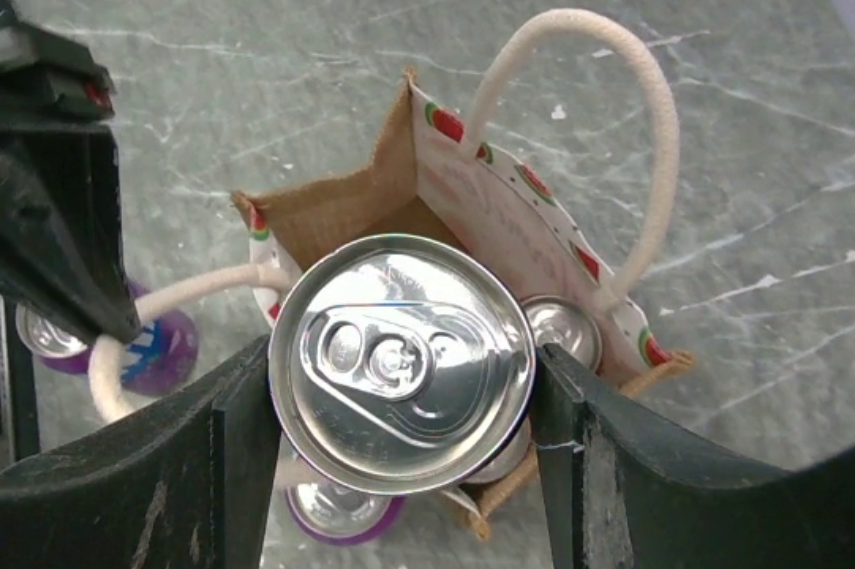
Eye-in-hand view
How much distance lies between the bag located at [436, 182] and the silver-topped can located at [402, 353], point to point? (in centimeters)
Around 31.5 cm.
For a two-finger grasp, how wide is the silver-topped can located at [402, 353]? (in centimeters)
Around 5.4 cm.
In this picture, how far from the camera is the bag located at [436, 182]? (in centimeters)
Around 43.1 cm.
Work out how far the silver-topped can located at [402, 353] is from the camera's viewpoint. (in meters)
Around 0.127 m.
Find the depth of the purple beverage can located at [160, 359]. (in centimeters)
Around 40.0 cm.
